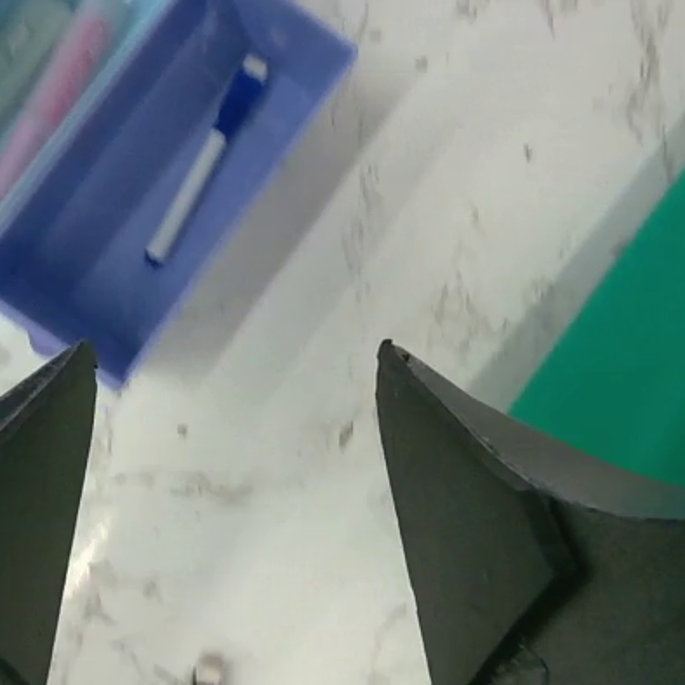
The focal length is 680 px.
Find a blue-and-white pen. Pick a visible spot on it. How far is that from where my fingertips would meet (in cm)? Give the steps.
Where the fingertips would meet: at (234, 364), depth ≈ 14.9 cm
Blue-and-white pen: at (244, 93), depth ≈ 32.7 cm
Forward = object depth − fingertip depth = 32.7 − 14.9 = 17.8 cm
Right of the fingertips ≈ 0.2 cm
Down from the fingertips ≈ -10.5 cm
Distance = √(forward² + right² + down²) = √(17.8² + 0.2² + (-10.5)²) = 20.7 cm
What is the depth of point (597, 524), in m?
0.057
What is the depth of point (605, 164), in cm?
35.5
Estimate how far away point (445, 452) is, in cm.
9.9
